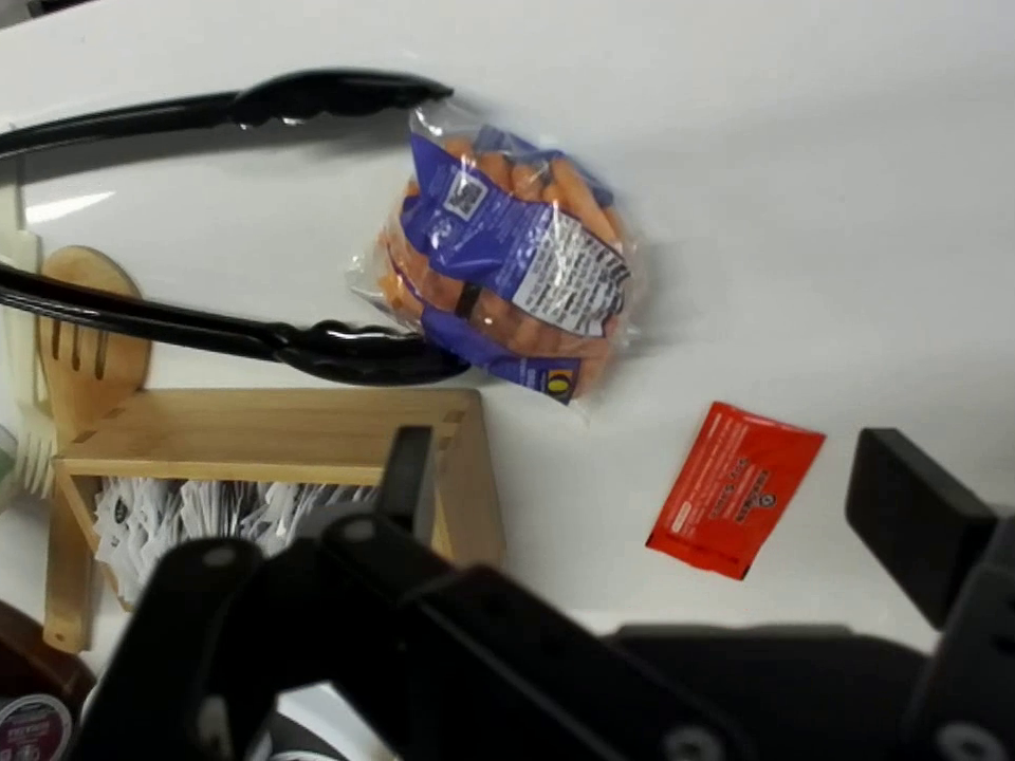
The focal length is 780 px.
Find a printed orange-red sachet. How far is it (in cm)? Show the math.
Location: (739, 490)
Opposite edges: (683, 465), (783, 513)
Size in the image = √((783 - 683)² + (513 - 465)²) = 111 px
True size ≈ 4.6 cm
Depth = focal length · true size / size in the image = 780 · 4.6 / 111 = 32.3 cm
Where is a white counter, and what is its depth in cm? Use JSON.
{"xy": [923, 212], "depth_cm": 25.5}
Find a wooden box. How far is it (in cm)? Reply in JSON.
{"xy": [268, 419], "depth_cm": 33.4}
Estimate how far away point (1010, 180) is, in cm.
24.4
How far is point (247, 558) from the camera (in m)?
0.107
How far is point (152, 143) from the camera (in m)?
0.310
